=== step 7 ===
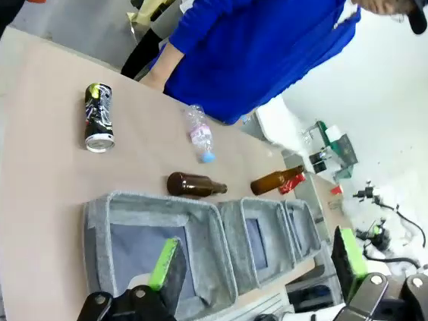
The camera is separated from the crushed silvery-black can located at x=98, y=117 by 0.476 metres.
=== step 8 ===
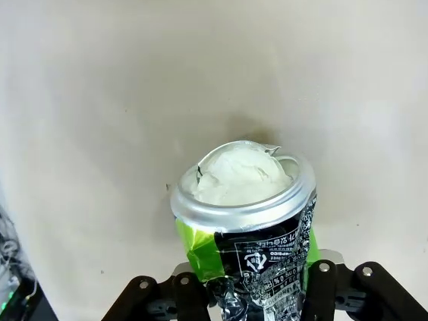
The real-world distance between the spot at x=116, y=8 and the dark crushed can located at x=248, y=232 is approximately 0.116 metres.
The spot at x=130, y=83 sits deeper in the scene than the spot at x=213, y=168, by 0.023 metres.
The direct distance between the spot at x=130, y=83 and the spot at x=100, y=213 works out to 0.084 metres.
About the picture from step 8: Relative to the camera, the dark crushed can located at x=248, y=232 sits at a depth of 0.093 metres.
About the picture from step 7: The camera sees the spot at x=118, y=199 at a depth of 0.418 metres.
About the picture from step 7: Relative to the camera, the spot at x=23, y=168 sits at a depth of 0.362 metres.
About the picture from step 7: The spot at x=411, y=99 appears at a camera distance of 3.051 metres.
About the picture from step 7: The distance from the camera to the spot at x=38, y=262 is 0.323 metres.
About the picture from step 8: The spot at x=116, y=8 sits 0.113 metres from the camera.
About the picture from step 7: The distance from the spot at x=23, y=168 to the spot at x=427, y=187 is 3.798 metres.
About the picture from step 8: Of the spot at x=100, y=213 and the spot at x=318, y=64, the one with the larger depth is the spot at x=100, y=213.
